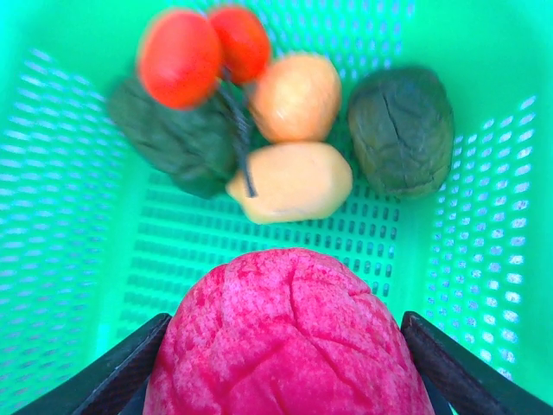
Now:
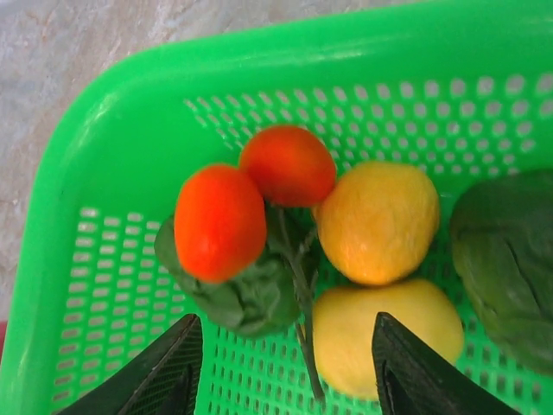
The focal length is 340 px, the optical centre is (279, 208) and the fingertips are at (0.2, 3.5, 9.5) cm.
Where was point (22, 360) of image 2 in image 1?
out of view
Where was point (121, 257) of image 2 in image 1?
[64, 112]
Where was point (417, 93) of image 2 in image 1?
out of view
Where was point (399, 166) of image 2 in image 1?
[316, 57]
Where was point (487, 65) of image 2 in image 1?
out of view
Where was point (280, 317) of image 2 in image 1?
[220, 166]
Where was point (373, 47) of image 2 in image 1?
out of view
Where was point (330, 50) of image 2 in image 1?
out of view
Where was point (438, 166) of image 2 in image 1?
[342, 70]
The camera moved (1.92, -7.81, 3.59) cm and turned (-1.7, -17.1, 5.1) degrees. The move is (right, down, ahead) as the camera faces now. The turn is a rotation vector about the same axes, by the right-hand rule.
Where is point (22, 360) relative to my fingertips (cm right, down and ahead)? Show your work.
In image 1: out of view, so can't triangulate
Depth by eye ≈ 14.7 cm
Right of the camera ≈ -11.3 cm
Down from the camera ≈ 6.7 cm
Offset = (right, down, depth) − fingertips = (-11.3, 6.7, 14.7) − (0.2, 3.5, 9.5) = (-11.5, 3.2, 5.2) cm
If I closed now, would that point be between the fingertips? no
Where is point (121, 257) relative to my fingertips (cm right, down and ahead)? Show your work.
In image 1: (64, 112)
Lens distortion: small
With the camera's turn undone = (64, 112) rotated by (1.7, 17.1, -5.1) degrees = (179, 127)
Disparity in y = 127 − 257 = -130 px
Pixels from centre = 127 − 208 = -81 px
Depth = (focal length × move down − pixels from centre × move ahead) / disparity = (340 × (-7.81) − (-81) × 3.59) / (-130) = (-2655.4 − (-290.79)) / (-130) = -2364.61 / (-130) = 18.2 cm
Right of the camera ≈ -8.6 cm
Down from the camera ≈ 2.7 cm
Offset = (right, down, depth) − fingertips = (-8.6, 2.7, 18.2) − (0.2, 3.5, 9.5) = (-8.8, -0.8, 8.7) cm
If I closed now, would that point be between the fingertips? no
